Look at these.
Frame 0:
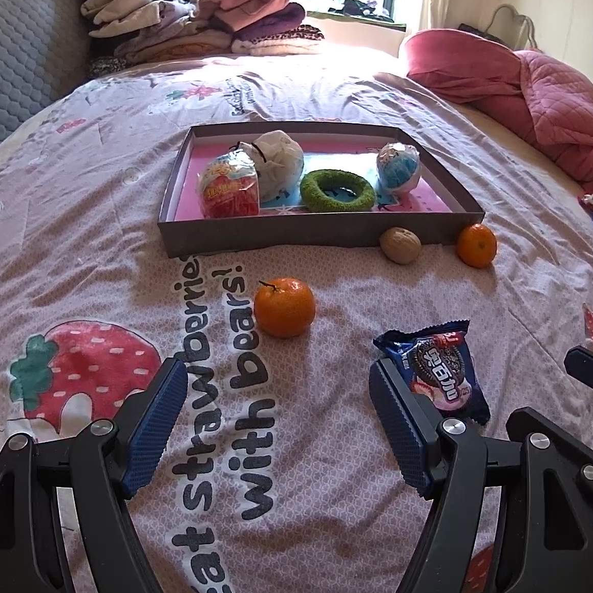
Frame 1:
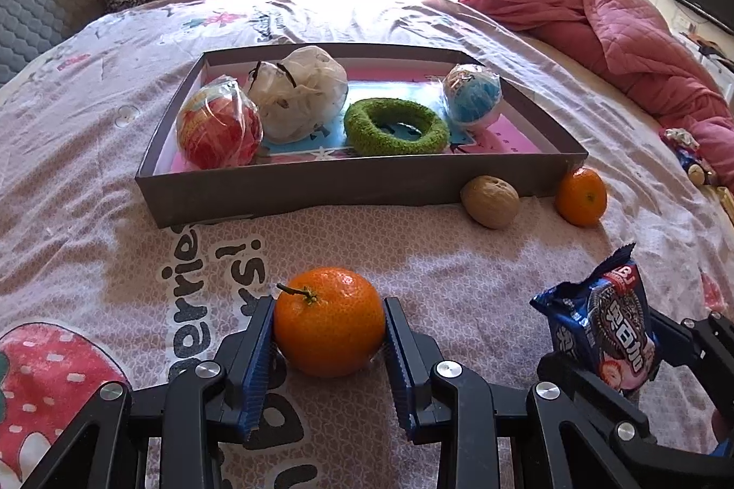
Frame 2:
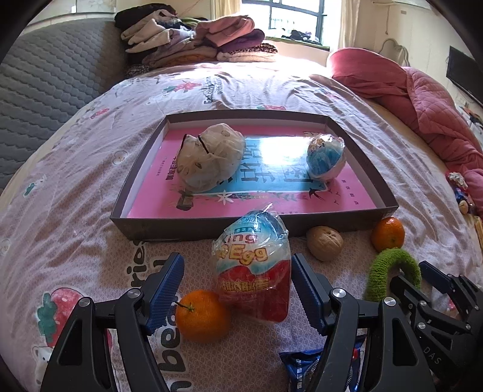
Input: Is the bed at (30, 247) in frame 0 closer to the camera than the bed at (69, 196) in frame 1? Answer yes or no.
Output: no
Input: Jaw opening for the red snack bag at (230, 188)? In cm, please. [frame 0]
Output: 4.8 cm
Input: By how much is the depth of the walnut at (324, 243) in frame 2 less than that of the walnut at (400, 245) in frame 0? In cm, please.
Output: 9.8 cm
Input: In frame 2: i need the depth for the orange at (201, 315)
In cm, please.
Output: 10.0 cm
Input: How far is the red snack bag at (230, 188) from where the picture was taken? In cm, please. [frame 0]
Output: 23.6 cm
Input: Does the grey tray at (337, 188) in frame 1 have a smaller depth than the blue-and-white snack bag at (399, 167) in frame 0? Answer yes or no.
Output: yes
